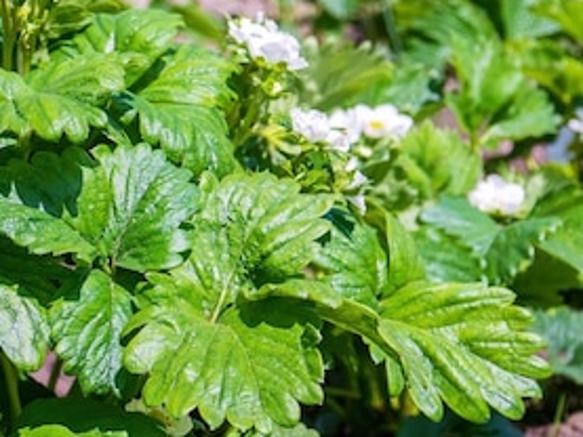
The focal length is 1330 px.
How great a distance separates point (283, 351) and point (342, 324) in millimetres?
126

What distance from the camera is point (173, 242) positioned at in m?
1.63

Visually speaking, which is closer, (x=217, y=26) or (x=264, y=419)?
(x=264, y=419)

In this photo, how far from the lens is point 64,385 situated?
8.09 ft

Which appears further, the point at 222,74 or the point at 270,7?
the point at 270,7

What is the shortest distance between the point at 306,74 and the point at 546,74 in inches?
25.5

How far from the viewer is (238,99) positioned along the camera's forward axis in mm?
1940

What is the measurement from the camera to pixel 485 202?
2.40 meters

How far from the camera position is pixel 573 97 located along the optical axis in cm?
298

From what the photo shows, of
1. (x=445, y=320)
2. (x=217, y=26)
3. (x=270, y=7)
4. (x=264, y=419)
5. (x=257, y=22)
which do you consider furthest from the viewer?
(x=270, y=7)

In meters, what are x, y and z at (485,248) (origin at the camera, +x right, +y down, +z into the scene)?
(0.32, 0.05, 2.22)

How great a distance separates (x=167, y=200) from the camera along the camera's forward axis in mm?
1647

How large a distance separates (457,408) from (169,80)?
585 millimetres

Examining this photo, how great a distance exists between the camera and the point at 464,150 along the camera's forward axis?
2.49m

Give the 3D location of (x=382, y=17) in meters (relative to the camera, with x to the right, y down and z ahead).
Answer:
(0.25, -0.56, 3.75)

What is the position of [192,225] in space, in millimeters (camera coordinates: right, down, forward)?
(-125, 9, 1673)

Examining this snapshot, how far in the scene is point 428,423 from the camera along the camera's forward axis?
2304mm

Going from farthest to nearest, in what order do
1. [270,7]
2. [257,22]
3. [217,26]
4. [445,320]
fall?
[270,7]
[217,26]
[257,22]
[445,320]

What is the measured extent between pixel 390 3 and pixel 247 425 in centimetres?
222

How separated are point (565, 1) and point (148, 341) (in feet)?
6.31

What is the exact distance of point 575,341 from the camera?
2.52 meters

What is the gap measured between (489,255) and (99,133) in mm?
748

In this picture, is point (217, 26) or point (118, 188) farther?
point (217, 26)
